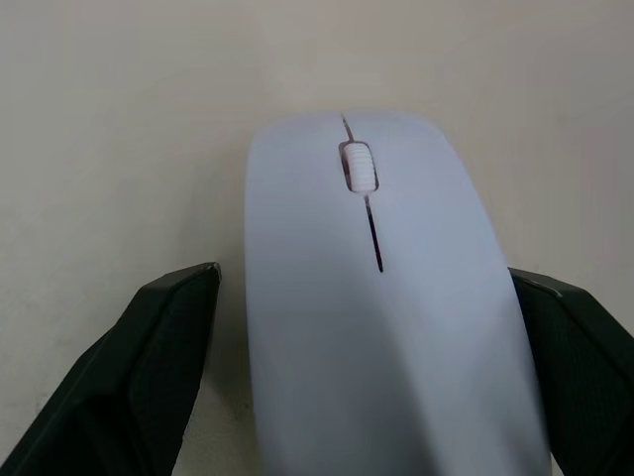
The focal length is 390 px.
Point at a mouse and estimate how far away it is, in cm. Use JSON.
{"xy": [390, 359], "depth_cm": 7.1}
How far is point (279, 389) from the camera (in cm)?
7.2
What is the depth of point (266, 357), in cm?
7.4
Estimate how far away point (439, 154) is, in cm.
10.3
